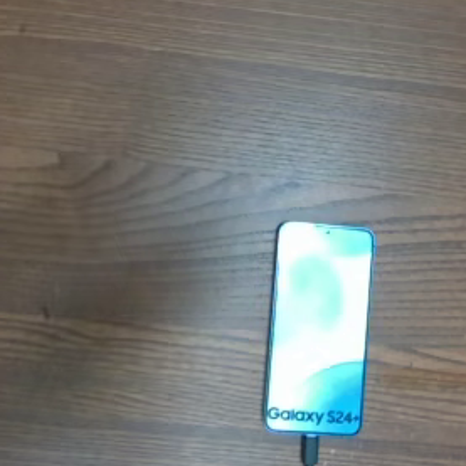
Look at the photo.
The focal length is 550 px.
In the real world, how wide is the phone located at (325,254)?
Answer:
2.9 inches
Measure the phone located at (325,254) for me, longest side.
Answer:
6.1 inches
